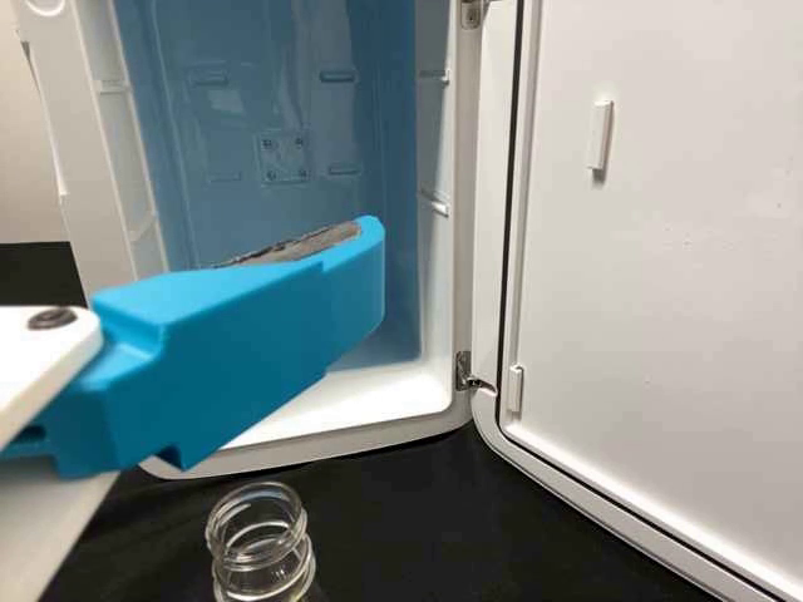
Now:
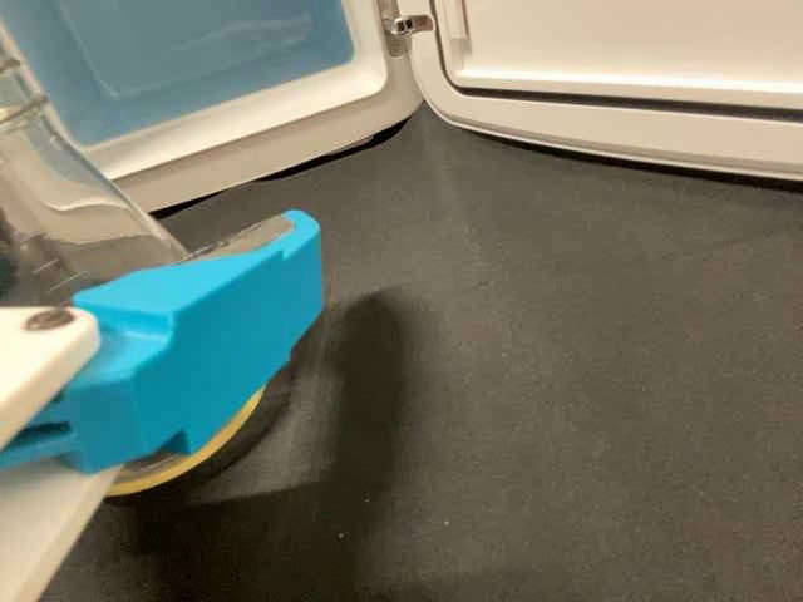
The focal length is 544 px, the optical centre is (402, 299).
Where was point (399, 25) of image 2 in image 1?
[469, 381]
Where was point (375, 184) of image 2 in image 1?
[431, 500]
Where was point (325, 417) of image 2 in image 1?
out of view
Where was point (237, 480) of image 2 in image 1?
out of view
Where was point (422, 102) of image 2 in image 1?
[471, 421]
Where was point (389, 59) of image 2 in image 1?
[455, 391]
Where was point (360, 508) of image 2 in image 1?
out of view
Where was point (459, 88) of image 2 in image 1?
[507, 437]
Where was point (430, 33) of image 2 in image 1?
[492, 395]
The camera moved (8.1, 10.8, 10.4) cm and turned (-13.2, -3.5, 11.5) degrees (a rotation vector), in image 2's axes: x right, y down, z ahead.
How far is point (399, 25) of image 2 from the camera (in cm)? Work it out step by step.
Match in image 1: (469, 381)
Lens distortion: small
With the camera's turn undone = (469, 381) rotated by (13.2, 3.5, -11.5) degrees = (505, 238)
Parallax in y = 238 − 25 = 213 px
Pixels from centre = 238 − 299 = -61 px
Depth = (focal length × move down − pixels from centre × move ahead) / parallax = (544 × 10.8 − (-61) × 10.4) / 213 = (5875.2 − (-634.4)) / 213 = 6509.6 / 213 = 30.6 cm
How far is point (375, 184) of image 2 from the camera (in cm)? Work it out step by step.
Match in image 1: (431, 500)
Lens distortion: small
With the camera's turn undone = (431, 500) rotated by (13.2, 3.5, -11.5) degrees = (488, 356)
Parallax in y = 356 − 184 = 172 px
Pixels from centre = 356 − 299 = 57 px
Depth = (focal length × move down − pixels from centre × move ahead) / parallax = (544 × 10.8 − 57 × 10.4) / 172 = (5875.2 − 592.8) / 172 = 5282.4 / 172 = 30.7 cm
